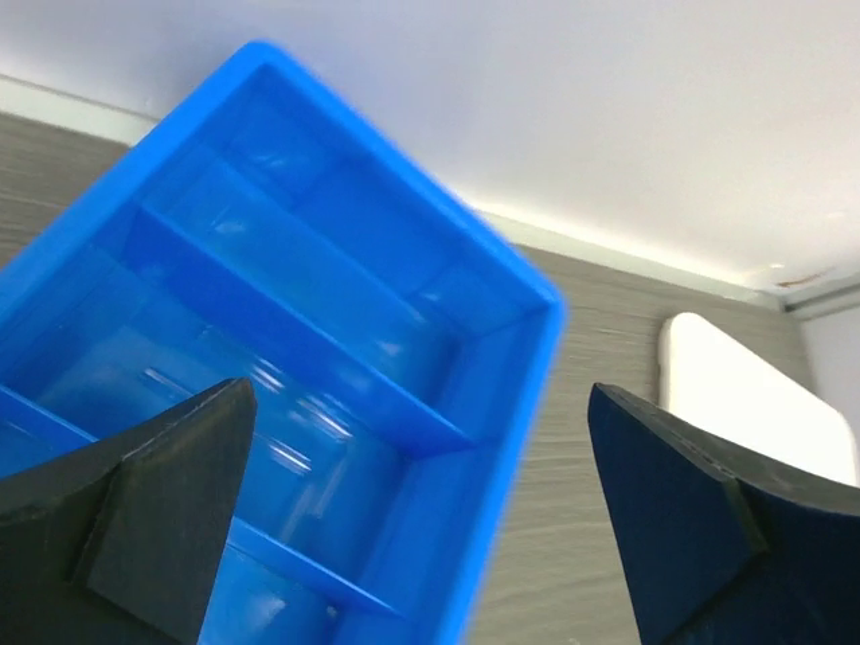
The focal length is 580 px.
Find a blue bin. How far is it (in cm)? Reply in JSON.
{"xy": [261, 255], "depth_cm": 30.6}
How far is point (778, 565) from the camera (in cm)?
7.1
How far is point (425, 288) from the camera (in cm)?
32.9
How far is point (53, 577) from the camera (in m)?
0.07
